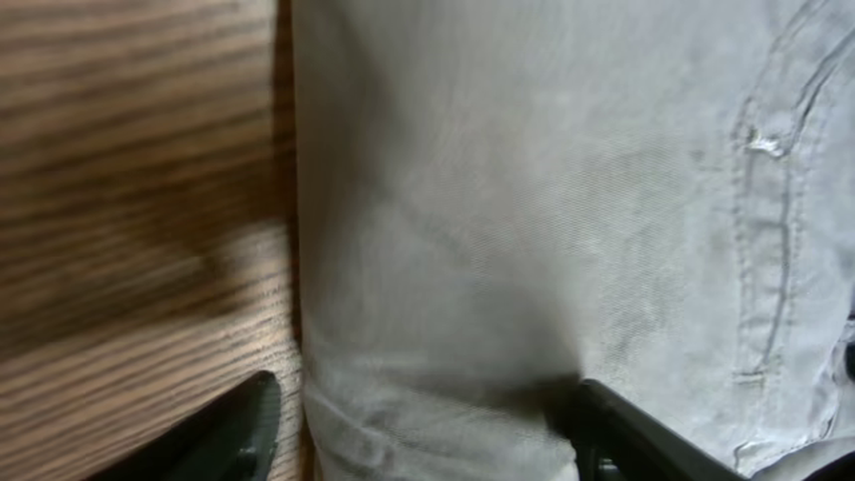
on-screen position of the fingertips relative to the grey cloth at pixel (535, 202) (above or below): below
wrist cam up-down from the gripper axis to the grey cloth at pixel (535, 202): up 3.2 centimetres
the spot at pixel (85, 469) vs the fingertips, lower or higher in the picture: lower
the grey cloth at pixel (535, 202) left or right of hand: right
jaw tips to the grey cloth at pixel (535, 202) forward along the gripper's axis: 3.5 centimetres
